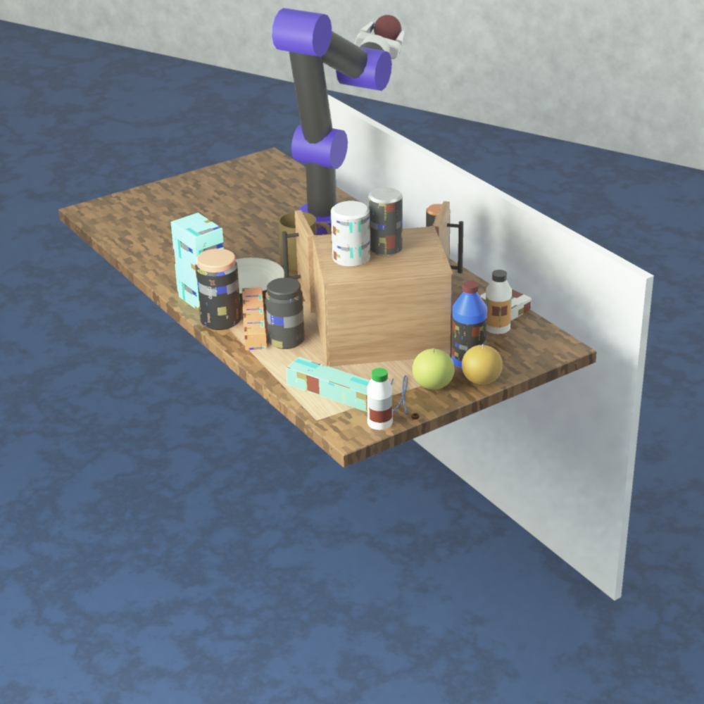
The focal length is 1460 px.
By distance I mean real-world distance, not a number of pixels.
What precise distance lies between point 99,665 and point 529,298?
1.225 meters

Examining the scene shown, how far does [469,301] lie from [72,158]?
3.007 metres

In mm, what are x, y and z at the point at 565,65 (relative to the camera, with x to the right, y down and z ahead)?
(783, -1052, 5359)

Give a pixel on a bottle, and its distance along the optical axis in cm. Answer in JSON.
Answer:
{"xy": [468, 322], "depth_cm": 281.2}

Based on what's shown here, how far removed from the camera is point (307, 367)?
9.219ft

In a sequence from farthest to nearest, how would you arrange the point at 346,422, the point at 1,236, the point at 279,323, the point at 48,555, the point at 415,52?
the point at 415,52
the point at 1,236
the point at 48,555
the point at 279,323
the point at 346,422

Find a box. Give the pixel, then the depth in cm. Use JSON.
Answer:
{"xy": [253, 319], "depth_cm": 297.3}

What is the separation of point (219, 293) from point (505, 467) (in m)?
0.955

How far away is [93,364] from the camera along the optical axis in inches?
166.76

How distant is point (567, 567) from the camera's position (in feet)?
11.265

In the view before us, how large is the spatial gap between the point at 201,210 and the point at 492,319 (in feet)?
2.851

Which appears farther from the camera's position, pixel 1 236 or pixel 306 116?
pixel 1 236

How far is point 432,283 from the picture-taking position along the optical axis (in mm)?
2816

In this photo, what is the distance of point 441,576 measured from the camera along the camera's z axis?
3.417 meters

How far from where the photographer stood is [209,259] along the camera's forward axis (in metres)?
2.956

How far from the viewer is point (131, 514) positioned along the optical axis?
3639 millimetres

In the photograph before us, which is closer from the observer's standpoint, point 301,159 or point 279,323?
point 279,323

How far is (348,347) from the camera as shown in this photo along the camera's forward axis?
286.8cm

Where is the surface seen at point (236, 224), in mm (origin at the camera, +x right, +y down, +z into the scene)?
(-271, -299, 3419)
